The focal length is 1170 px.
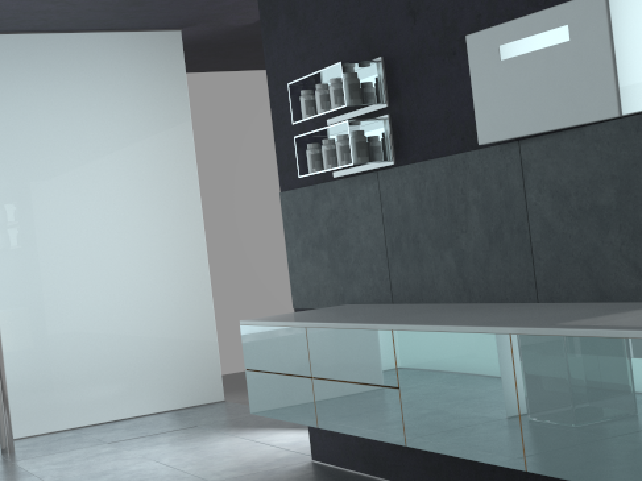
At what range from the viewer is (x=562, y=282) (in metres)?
5.29

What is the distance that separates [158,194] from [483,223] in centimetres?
635

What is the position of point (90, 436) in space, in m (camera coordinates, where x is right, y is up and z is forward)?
(-2.05, -1.75, 10.57)

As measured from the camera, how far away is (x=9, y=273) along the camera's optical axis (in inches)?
434

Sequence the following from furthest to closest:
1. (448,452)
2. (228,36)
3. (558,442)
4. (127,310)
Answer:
1. (228,36)
2. (127,310)
3. (448,452)
4. (558,442)

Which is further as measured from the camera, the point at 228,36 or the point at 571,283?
the point at 228,36

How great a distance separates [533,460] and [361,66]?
113 inches

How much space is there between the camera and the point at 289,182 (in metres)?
7.91

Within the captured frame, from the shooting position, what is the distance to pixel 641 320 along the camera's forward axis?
451cm

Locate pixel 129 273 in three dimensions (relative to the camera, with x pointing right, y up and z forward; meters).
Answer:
(-1.86, -0.32, 11.52)

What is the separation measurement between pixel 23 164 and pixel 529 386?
25.5 ft

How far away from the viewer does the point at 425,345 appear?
503 centimetres

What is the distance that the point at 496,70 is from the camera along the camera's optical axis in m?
5.42

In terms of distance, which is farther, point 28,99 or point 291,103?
point 28,99

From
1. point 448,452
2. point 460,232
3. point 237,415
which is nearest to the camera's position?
point 448,452

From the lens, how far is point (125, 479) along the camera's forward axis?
8.28 metres

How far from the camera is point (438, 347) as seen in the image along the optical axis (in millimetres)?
4934

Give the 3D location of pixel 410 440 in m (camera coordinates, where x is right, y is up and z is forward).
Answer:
(0.40, -0.90, 5.24)

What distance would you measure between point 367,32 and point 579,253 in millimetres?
2196

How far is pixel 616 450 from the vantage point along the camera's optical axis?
155 inches

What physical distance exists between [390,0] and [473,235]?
146 cm

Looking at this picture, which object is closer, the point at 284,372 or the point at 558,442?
the point at 558,442

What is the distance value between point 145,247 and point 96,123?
4.24 feet
